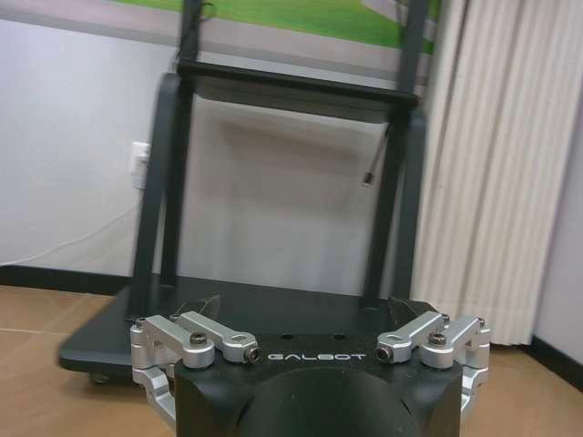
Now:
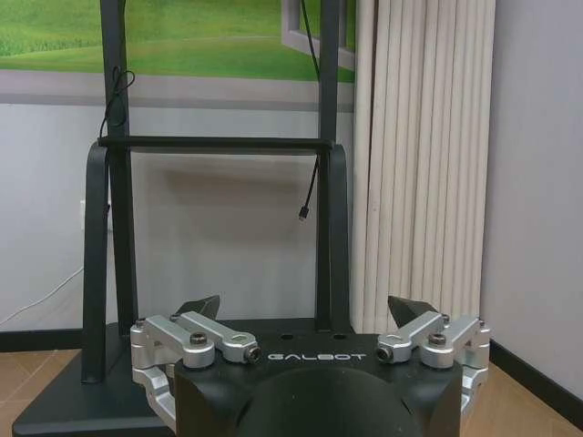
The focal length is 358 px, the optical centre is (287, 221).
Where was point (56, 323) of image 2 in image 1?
[92, 266]
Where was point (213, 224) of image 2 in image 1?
[266, 184]
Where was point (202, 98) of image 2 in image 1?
[273, 51]
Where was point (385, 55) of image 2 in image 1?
[476, 22]
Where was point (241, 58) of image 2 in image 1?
[318, 14]
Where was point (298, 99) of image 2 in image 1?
[371, 64]
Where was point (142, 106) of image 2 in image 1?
[211, 52]
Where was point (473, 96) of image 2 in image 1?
[564, 77]
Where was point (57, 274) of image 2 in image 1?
[101, 215]
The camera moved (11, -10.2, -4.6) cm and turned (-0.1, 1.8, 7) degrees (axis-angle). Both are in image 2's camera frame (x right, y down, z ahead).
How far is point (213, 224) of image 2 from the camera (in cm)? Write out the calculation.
Match in image 1: (266, 184)
Lens distortion: small
With the camera's turn undone = (266, 184) rotated by (0.1, -1.8, -7) degrees = (250, 187)
Parallax in x = 250 − 213 = 37 px
Pixels from centre = 250 − 287 = -37 px
Depth = (focal length × move right − pixels from centre × move ahead) ÷ parallax = (358 × 11 − (-37) × (-4.6)) ÷ 37 = (3938 − 170.2) ÷ 37 = 3767.8 ÷ 37 = 101.8 cm
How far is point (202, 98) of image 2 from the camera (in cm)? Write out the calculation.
Match in image 1: (273, 51)
Lens distortion: small
With the camera's turn undone = (273, 51) rotated by (0.1, -1.8, -7) degrees = (241, 53)
Parallax in y = 53 − 98 = -45 px
Pixels from centre = 53 − 221 = -168 px
Depth = (focal length × move down − pixels from centre × move ahead) ÷ parallax = (358 × (-10.2) − (-168) × (-4.6)) ÷ (-45) = (-3651.6 − 772.8) ÷ (-45) = -4424.4 ÷ (-45) = 98.3 cm
